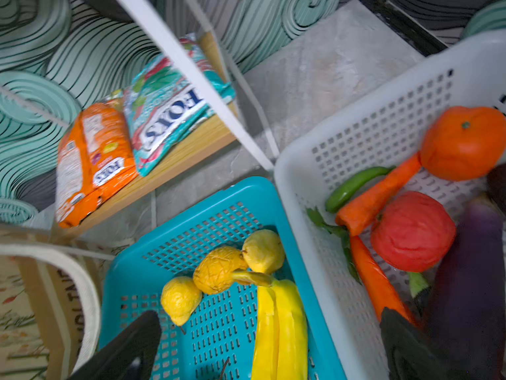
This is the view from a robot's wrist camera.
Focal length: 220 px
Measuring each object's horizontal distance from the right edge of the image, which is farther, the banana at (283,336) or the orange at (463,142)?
the banana

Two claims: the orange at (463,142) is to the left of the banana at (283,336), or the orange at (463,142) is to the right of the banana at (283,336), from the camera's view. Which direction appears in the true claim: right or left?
right

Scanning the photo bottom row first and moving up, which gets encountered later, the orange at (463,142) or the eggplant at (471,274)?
the orange

